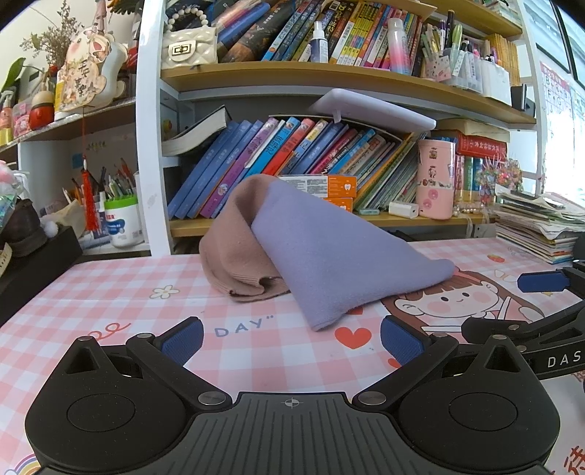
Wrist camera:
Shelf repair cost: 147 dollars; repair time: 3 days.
**I'm trying to tell which is farther from the camera, the point @ (109, 292) or pixel (198, 212). Tell me briefly.**
Looks like pixel (198, 212).

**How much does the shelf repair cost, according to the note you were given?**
147 dollars

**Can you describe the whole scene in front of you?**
I see a table covered with a pink checked cloth decorated with hearts and cartoon drawings, with a piece of blue and brown fabric draped across it. Behind it are curved wooden shelves packed with books, plus cups of pens, bottles and other small items. Black gripper parts show at the bottom and right of the view.

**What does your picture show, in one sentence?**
It shows blue and brown fabric lying on a pink checked tablecloth in front of crowded bookshelves, with black gripper parts in the foreground.

